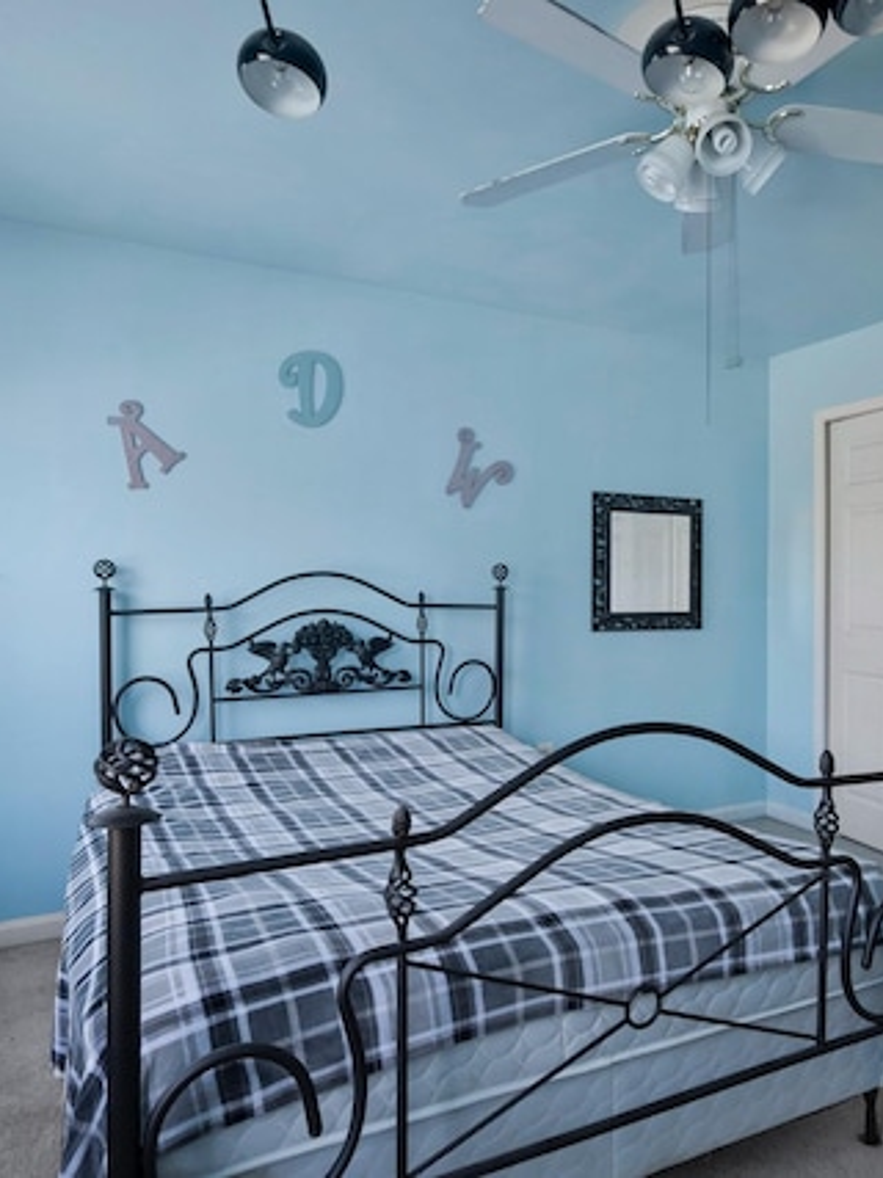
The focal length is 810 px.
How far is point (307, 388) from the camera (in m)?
3.186
